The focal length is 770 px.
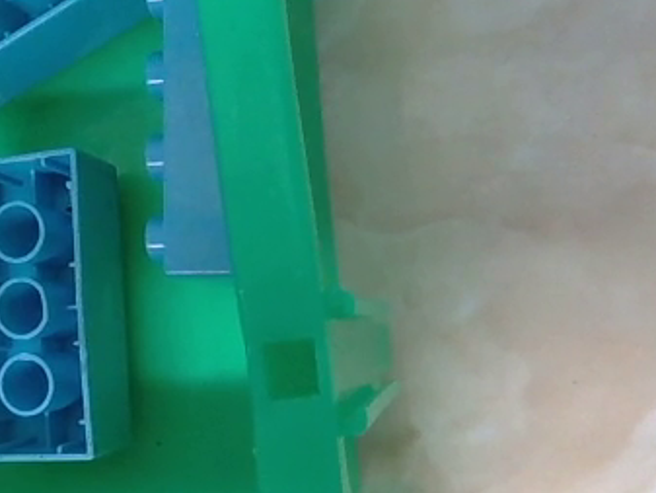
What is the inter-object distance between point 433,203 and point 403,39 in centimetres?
3.6

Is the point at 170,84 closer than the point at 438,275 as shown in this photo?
Yes

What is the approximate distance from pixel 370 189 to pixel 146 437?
0.249 feet

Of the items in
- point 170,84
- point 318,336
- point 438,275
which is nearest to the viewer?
point 318,336

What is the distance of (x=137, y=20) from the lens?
17.5cm

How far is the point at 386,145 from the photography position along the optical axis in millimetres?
170

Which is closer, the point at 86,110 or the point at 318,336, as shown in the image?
the point at 318,336

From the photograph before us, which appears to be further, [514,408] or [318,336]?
[514,408]

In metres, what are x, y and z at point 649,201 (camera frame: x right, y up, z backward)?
(0.064, 0.009, -0.158)

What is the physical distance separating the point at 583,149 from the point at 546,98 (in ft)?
0.043

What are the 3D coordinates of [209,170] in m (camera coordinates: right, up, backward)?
(-0.022, 0.014, -0.142)

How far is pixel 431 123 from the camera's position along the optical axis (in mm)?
169

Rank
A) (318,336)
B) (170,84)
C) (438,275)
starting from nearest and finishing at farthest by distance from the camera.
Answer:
(318,336)
(170,84)
(438,275)

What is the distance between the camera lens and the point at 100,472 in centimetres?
17.3

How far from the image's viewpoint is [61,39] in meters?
0.169

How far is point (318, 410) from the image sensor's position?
8.9cm

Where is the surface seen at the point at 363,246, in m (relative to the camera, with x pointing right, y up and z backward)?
(0.008, 0.000, -0.169)

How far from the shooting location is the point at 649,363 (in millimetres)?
155

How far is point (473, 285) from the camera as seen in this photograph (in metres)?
0.164

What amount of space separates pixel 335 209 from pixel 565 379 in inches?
2.38

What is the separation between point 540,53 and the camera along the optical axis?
16.5 centimetres

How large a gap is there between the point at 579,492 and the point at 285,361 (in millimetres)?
94

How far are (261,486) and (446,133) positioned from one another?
0.327 feet
